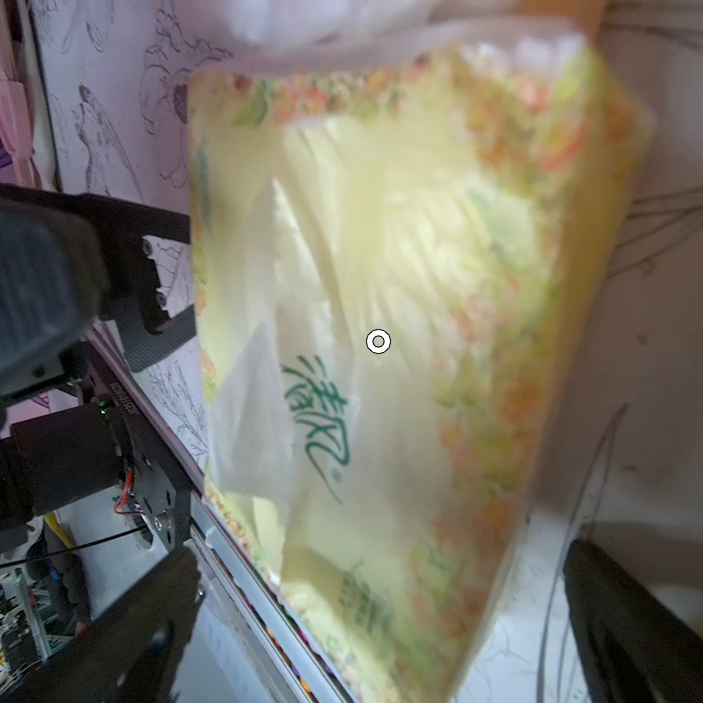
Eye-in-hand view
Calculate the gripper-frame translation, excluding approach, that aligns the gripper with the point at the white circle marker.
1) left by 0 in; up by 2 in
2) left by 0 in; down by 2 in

1

